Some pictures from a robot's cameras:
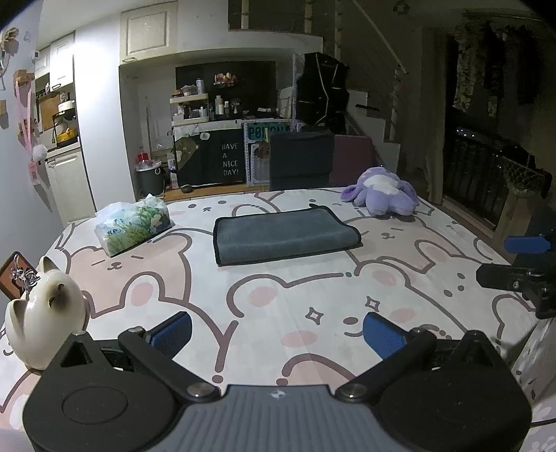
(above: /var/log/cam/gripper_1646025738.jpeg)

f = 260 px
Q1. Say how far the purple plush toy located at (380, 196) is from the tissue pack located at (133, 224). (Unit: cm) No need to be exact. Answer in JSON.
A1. {"estimate_cm": 62}

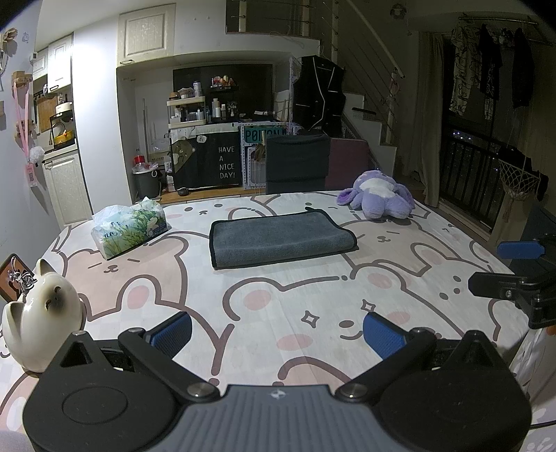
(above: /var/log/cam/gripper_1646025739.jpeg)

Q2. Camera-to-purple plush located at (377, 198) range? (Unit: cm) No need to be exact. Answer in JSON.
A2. {"estimate_cm": 65}

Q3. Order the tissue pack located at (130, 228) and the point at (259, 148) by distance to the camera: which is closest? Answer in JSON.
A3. {"estimate": "tissue pack located at (130, 228)"}

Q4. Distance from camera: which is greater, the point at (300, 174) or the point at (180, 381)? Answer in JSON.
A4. {"estimate": "point at (300, 174)"}

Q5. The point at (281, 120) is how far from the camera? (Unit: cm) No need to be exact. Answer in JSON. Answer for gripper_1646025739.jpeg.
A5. {"estimate_cm": 212}

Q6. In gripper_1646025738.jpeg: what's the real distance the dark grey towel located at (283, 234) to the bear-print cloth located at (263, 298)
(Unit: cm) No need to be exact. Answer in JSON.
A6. {"estimate_cm": 18}

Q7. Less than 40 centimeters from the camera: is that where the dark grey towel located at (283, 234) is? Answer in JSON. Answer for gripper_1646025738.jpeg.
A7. {"estimate": false}

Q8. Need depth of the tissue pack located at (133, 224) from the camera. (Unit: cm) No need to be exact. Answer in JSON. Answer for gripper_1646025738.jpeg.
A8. {"estimate_cm": 51}

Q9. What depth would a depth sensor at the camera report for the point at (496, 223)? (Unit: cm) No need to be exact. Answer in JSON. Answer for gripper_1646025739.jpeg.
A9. {"estimate_cm": 188}

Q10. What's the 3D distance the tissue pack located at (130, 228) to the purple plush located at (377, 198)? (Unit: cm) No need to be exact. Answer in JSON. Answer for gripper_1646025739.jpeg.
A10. {"estimate_cm": 62}

